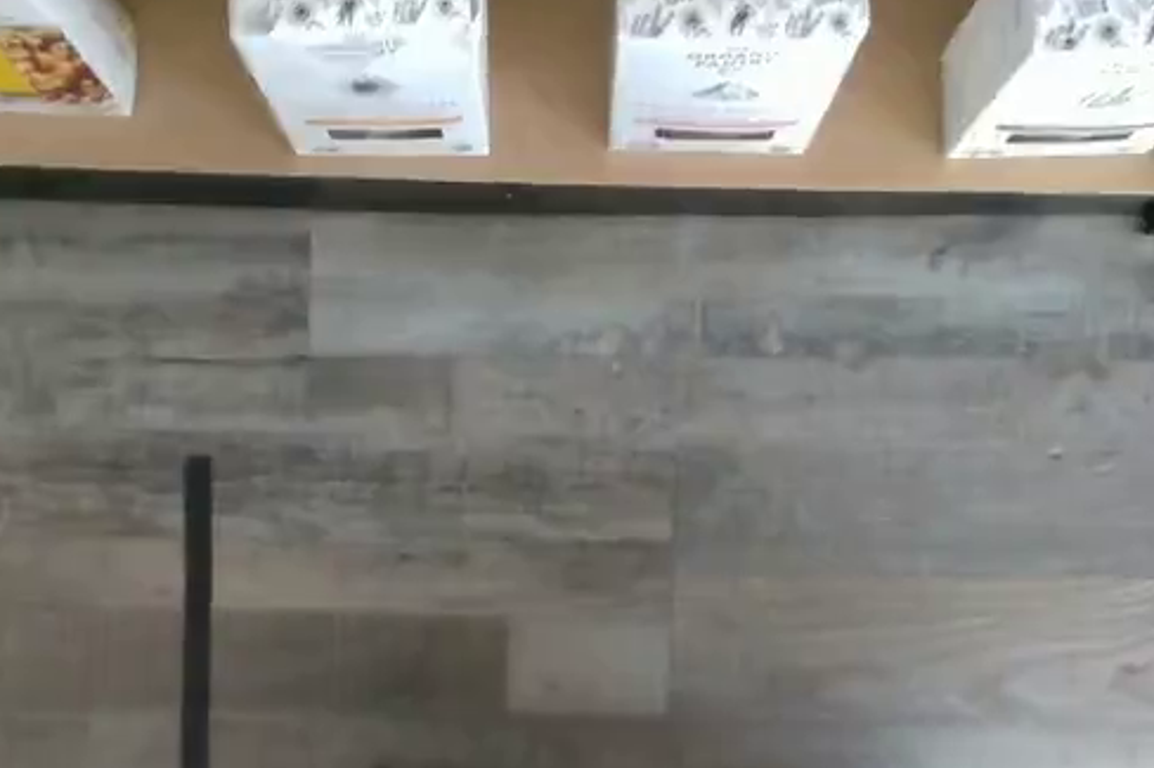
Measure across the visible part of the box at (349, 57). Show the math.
Real span ≈ 12.5 cm
Endpoints: (242, 57), (485, 57)
Apparent span = 485 - 242 = 243 px
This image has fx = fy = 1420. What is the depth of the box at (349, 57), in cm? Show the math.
Distance = focal length × real span / apparent span = 1420 × 12.5 / 243 = 73.0 cm
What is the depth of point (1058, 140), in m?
0.836
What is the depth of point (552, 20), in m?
0.889
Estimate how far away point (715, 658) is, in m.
0.932
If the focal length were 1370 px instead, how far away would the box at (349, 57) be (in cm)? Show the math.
Distance = focal length × real span / apparent span = 1370 × 12.5 / 243 = 70.5 cm
